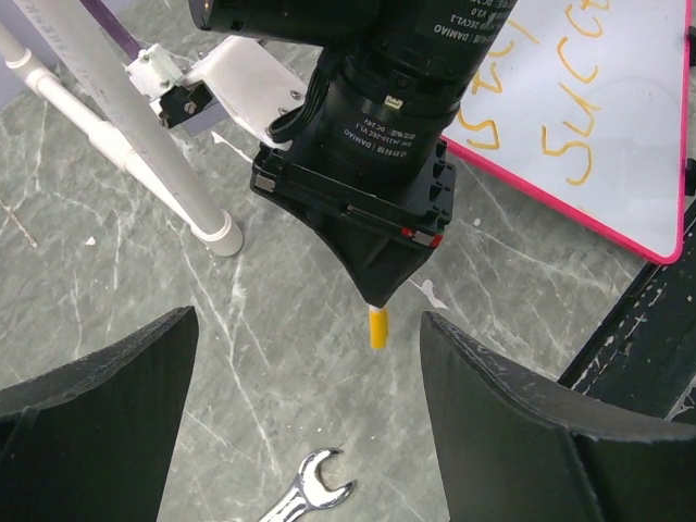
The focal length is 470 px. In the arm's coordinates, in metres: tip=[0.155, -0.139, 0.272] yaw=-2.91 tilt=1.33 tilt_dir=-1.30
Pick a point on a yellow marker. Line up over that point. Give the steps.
Yellow marker: pixel (377, 312)
Spot straight below the gripper: (367, 420)
Gap right in the picture: about 0.015 m
Gap up in the picture: about 0.061 m
Picture right, in the arm's axes = (cos(yaw), sin(yaw)) = (cos(-2.91), sin(-2.91)) = (-0.973, -0.230)
Picture up, in the arm's axes = (-sin(yaw), cos(yaw)) = (0.230, -0.973)
Move = gap right * picture right + gap up * picture up = 0.015 * (-0.973, -0.230) + 0.061 * (0.230, -0.973) = (-0.001, -0.063) m
Goal = tip + move = (0.155, -0.139) + (-0.001, -0.063) = (0.154, -0.202) m
Distance to move = sqrt((-0.001)^2 + (-0.063)^2) = 0.063 m
Lined up before moving (within 0.02 m)? 0.063 >= 0.02, so no
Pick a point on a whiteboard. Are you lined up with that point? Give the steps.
Whiteboard: pixel (570, 125)
Spot straight below the gripper: (367, 420)
Gap right in the picture: about 0.166 m
Gap up in the picture: about 0.199 m
Picture right, in the arm's axes = (cos(yaw), sin(yaw)) = (cos(-2.91), sin(-2.91)) = (-0.973, -0.230)
Picture up, in the arm's axes = (-sin(yaw), cos(yaw)) = (0.230, -0.973)
Move = gap right * picture right + gap up * picture up = 0.166 * (-0.973, -0.230) + 0.199 * (0.230, -0.973) = (-0.116, -0.232) m
Goal = tip + move = (0.155, -0.139) + (-0.116, -0.232) = (0.039, -0.371) m
Distance to move = sqrt((-0.116)^2 + (-0.232)^2) = 0.259 m
Lined up (within 0.02 m)? 0.259 >= 0.02, so no
